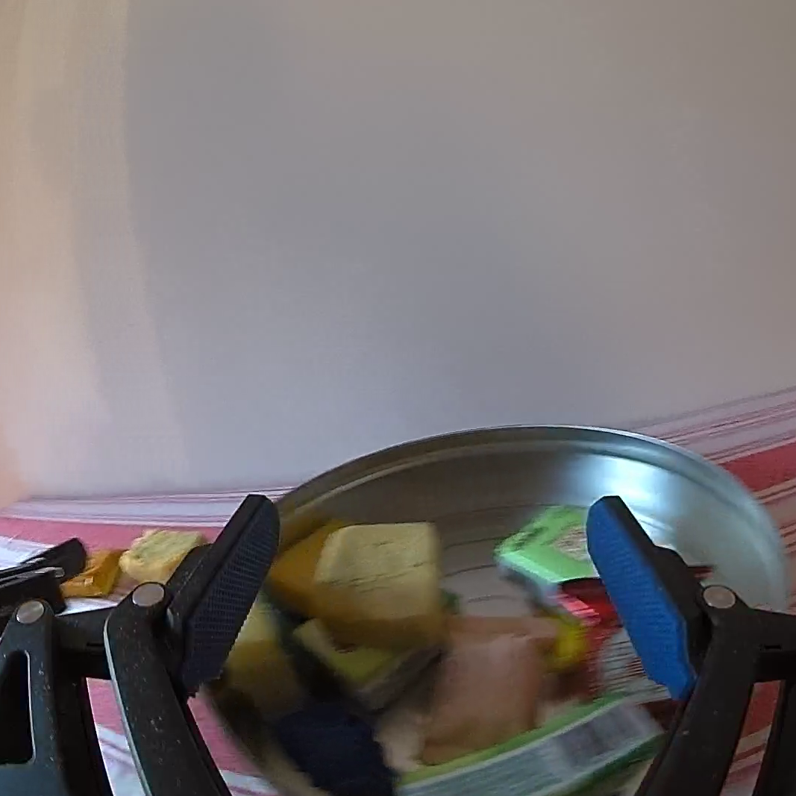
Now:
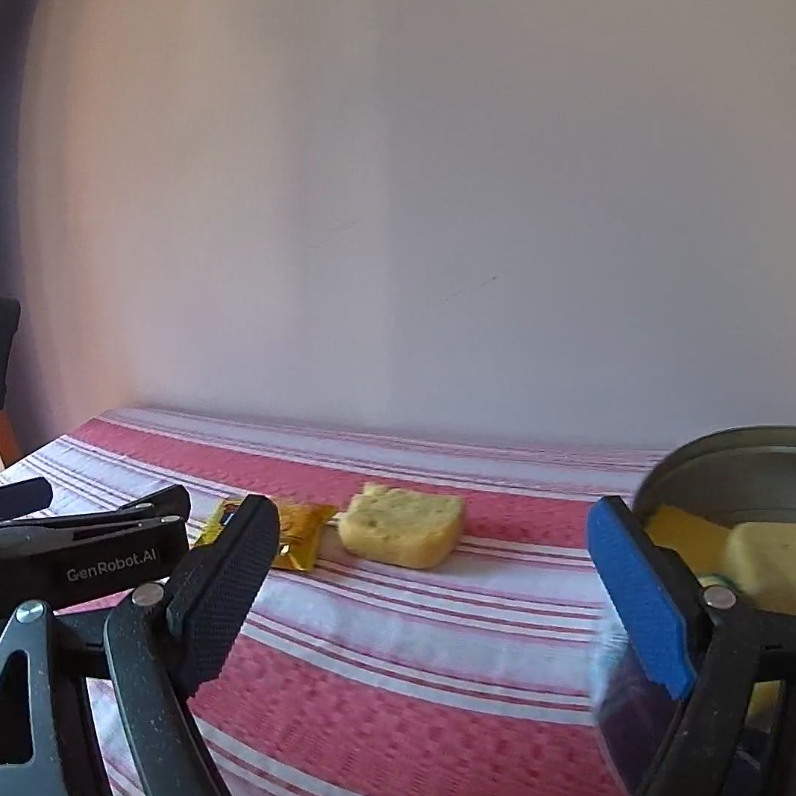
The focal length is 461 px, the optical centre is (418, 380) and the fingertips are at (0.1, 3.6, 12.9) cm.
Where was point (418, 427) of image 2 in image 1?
[216, 483]
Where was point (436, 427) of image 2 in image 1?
[231, 480]
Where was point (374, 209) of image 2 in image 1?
[147, 309]
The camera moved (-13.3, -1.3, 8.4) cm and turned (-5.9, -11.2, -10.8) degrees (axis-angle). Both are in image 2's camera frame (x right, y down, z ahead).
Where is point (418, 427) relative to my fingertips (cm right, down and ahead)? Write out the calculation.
In image 1: (216, 483)
Lens distortion: too large to triangulate
Depth by eye ≈ 38.3 cm
Right of the camera = (x - centre x) * depth / focal length = (418 - 418) * 38.3 / 461 = 0.0 cm
Down from the camera = (y - centre y) * depth / focal length = (427 - 380) * 38.3 / 461 = 3.9 cm
From the fingertips = (right, down, depth) - fingertips = (0.0, 3.9, 38.3) - (0.1, 3.6, 12.9) = (-0.1, 0.3, 25.4) cm
If I closed now, would that point be between the fingertips? no
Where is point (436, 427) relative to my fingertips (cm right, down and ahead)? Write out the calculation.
In image 1: (231, 480)
Lens distortion: too large to triangulate
Depth by eye ≈ 37.9 cm
Right of the camera = (x - centre x) * depth / focal length = (436 - 418) * 37.9 / 461 = 1.5 cm
Down from the camera = (y - centre y) * depth / focal length = (427 - 380) * 37.9 / 461 = 3.9 cm
From the fingertips = (right, down, depth) - fingertips = (1.5, 3.9, 37.9) - (0.1, 3.6, 12.9) = (1.4, 0.3, 25.0) cm
If I closed now, would that point be between the fingertips? no
